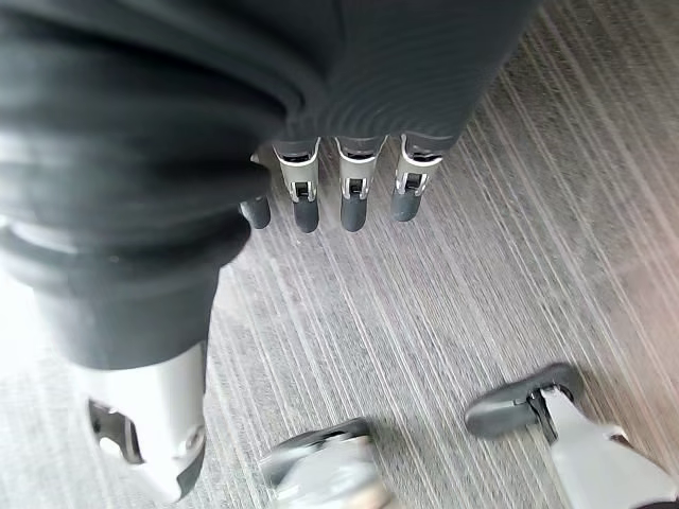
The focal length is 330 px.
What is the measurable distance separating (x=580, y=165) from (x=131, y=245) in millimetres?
659

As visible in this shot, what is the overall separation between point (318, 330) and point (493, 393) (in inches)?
11.82

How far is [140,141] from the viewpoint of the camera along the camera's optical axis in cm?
4.8

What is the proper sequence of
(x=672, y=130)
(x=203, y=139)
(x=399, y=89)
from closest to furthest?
1. (x=203, y=139)
2. (x=399, y=89)
3. (x=672, y=130)

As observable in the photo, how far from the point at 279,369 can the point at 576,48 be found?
72.1 cm

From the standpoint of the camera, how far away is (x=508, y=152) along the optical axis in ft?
1.786

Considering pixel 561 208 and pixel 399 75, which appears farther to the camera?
pixel 561 208

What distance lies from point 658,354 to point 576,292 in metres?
0.149

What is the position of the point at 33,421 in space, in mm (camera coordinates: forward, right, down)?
(718, -624, 324)

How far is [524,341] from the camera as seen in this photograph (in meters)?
0.537

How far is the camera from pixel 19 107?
1.68 inches

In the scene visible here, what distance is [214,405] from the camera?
636 millimetres

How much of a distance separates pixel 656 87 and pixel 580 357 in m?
0.432

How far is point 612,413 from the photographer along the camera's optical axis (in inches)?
20.18

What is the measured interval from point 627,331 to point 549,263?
6.01 inches

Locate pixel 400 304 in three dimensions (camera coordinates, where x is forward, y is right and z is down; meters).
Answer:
(0.573, 0.131, 0.058)

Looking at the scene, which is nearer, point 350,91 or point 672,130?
point 350,91

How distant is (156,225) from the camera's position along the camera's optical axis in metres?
0.053

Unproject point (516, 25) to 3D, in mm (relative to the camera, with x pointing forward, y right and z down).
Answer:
(66, 38, -49)

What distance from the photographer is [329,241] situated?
0.598 m

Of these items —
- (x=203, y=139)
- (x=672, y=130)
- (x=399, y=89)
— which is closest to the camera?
(x=203, y=139)

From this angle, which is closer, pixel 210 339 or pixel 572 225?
pixel 572 225

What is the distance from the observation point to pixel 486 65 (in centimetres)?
7.4
